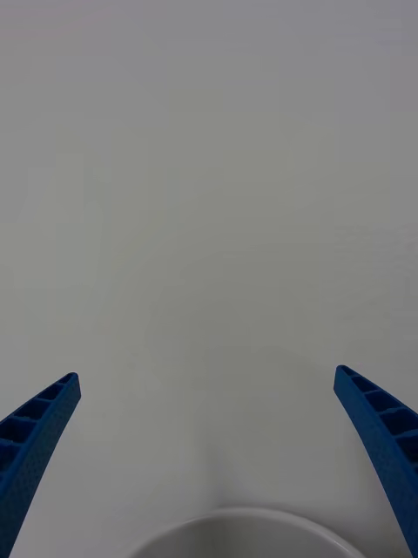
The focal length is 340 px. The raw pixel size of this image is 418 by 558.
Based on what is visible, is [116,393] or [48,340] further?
[48,340]

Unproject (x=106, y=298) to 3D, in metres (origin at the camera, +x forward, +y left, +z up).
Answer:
(0.271, 0.080, -0.015)

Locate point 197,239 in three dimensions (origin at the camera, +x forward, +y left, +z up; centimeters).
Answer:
(25.2, 0.8, 3.0)

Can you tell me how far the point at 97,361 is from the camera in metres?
0.269

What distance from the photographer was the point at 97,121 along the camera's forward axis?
286 mm

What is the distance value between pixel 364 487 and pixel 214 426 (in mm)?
99

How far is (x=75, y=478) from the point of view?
268mm

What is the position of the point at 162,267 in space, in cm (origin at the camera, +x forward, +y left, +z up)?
(25.8, 3.4, 1.0)

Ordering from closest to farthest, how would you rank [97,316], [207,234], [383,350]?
[383,350] < [207,234] < [97,316]

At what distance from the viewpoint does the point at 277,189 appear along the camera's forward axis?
0.774ft

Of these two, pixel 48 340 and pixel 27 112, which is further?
pixel 27 112

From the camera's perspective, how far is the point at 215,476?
234 mm

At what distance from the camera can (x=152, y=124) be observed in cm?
27.0

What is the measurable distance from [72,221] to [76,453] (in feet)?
0.616

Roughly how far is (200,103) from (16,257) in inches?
8.03

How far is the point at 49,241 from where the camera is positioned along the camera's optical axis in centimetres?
29.3

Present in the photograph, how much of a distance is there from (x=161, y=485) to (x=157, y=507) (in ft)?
0.056

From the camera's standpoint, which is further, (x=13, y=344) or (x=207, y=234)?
(x=13, y=344)

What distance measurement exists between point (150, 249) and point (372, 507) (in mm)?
224

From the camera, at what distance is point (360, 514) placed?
8.15 inches

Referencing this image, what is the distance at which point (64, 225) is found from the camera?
11.40 inches

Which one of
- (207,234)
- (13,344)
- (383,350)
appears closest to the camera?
(383,350)
